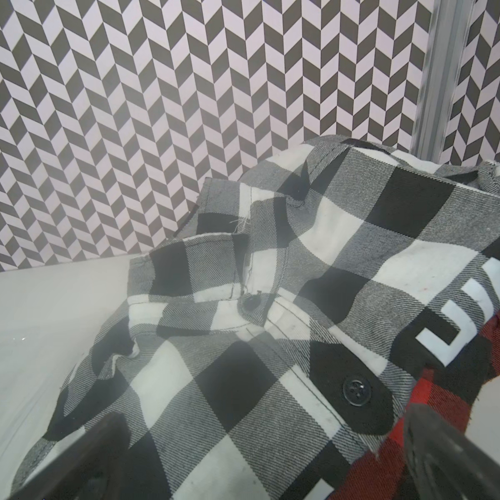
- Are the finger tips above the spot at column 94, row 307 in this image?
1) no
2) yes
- 1
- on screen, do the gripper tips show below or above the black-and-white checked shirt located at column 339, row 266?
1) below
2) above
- 1
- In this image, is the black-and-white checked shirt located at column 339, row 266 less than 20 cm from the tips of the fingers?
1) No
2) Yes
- 2
